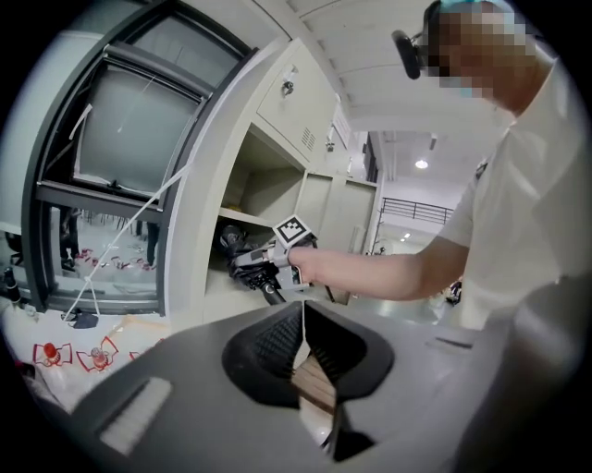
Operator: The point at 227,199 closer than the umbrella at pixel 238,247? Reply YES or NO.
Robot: NO
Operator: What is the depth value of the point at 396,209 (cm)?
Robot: approx. 466.7 cm
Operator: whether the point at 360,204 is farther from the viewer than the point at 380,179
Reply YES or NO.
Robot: NO
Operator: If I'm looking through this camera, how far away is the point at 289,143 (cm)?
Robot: approx. 37.3 cm
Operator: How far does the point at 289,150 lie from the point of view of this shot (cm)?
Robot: approx. 38.2 cm
